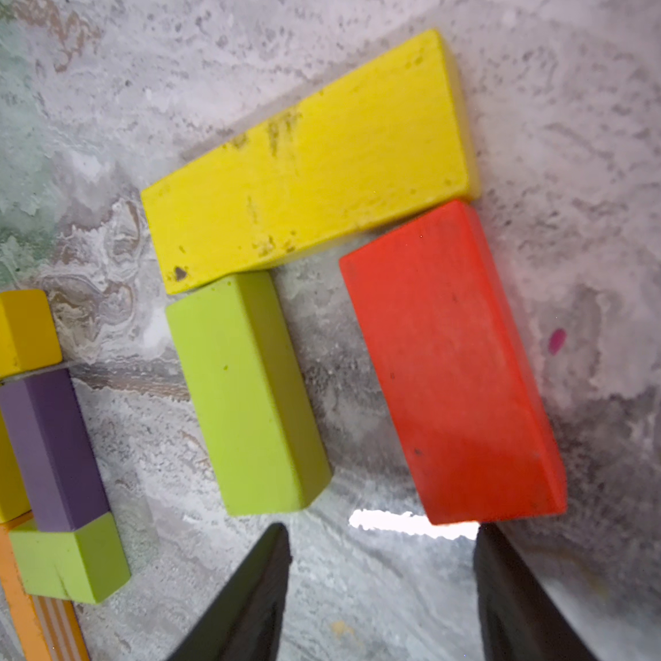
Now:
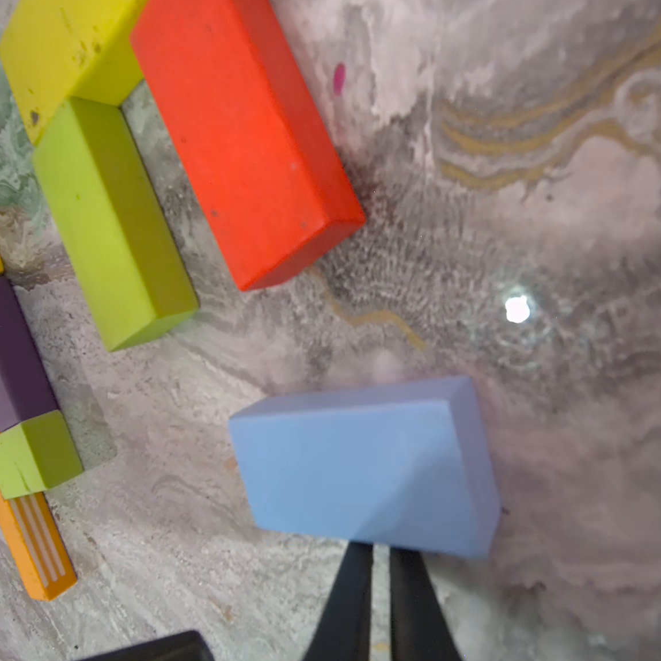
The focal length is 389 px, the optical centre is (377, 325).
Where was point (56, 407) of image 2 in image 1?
[107, 509]
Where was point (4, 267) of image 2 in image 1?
[64, 357]
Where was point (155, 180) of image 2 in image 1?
[300, 348]
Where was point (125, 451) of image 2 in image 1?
[195, 575]
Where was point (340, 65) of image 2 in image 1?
[560, 330]
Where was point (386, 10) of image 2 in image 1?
[625, 305]
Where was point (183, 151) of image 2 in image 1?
[388, 384]
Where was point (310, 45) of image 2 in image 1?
[528, 301]
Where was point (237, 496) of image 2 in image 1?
[339, 657]
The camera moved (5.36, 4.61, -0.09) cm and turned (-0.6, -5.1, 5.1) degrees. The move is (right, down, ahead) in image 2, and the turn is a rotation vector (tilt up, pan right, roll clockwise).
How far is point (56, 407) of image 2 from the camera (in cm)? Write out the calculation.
Match in image 1: (107, 509)
Lens distortion: small, but non-square pixels can throw off triangulation
Depth by eye ≈ 17.8 cm
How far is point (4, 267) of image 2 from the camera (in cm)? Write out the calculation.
Match in image 1: (64, 357)
Lens distortion: small
With the camera's turn undone = (64, 357) rotated by (0.6, 5.1, -5.1) degrees = (121, 375)
Disparity in x = 121 - 4 = 117 px
Pixels from centre = 121 - 377 = -256 px
Depth = (focal length × move right - pixels from centre × move ahead) / disparity = (389 × 5.36 - (-256) × (-0.09)) / 117 = (2085.04 - 23.04) / 117 = 2062 / 117 = 17.6 cm
